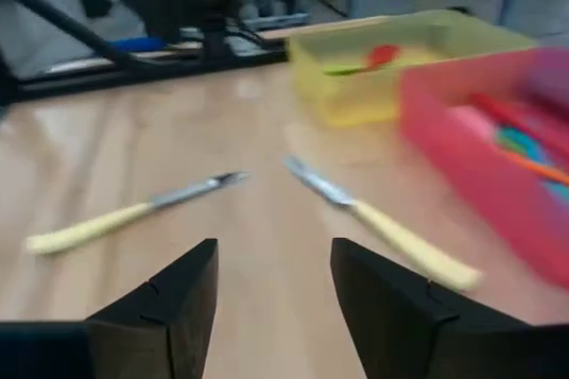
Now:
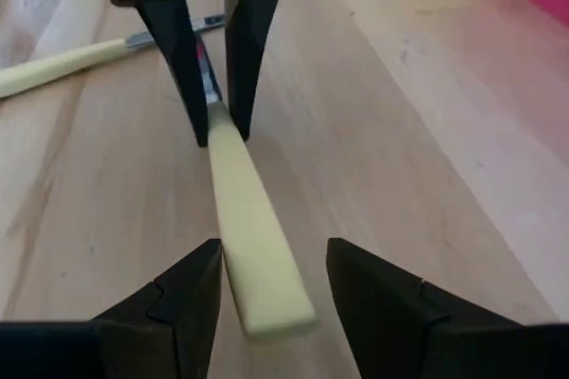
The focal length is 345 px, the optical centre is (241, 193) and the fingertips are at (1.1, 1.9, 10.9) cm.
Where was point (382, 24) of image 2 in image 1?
[320, 175]
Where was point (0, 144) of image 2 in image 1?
[66, 284]
